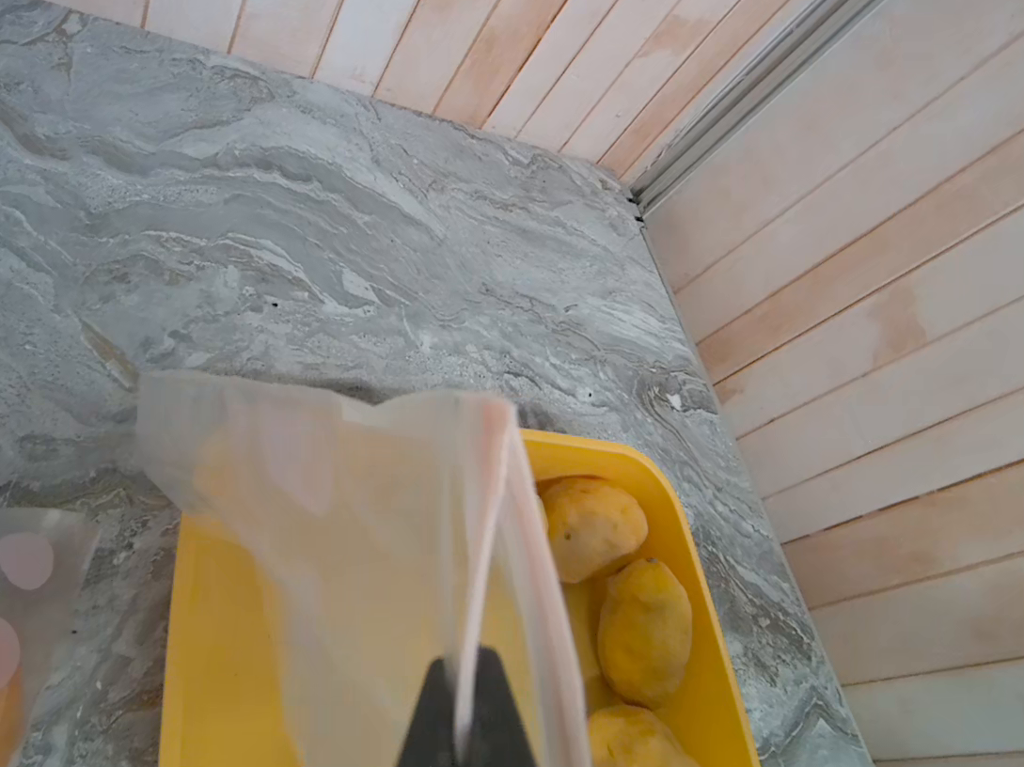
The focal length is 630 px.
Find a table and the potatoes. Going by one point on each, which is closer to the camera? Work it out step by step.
Table: at (166, 183), depth ≈ 44.7 cm
Potatoes: at (643, 629), depth ≈ 40.3 cm
Comparison: 40.3 < 44.7
Answer: potatoes
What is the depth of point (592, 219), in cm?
72.5
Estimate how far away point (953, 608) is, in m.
0.57
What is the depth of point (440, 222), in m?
0.58
